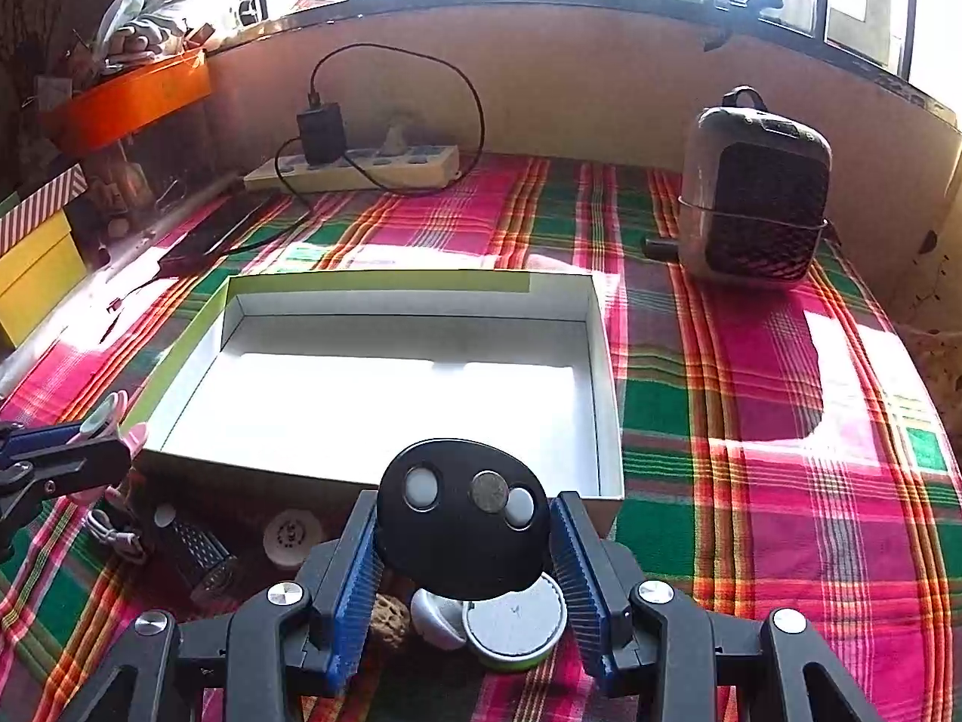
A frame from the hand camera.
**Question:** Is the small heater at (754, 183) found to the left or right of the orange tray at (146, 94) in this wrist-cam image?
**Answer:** Right.

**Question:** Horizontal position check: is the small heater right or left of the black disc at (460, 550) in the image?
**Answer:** Right.

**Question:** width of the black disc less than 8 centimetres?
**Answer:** Yes.

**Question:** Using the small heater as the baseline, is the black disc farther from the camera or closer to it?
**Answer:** Closer.

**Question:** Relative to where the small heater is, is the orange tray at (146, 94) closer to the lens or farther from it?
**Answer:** Farther.

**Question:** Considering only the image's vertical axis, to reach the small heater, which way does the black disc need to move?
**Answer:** Up.

